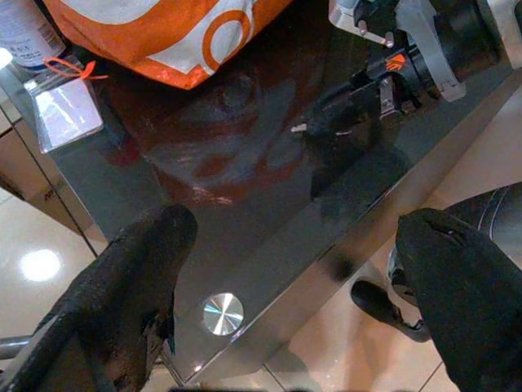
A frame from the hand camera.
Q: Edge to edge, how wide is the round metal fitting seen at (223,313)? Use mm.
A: 27 millimetres
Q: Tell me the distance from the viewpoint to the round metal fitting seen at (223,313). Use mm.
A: 215 millimetres
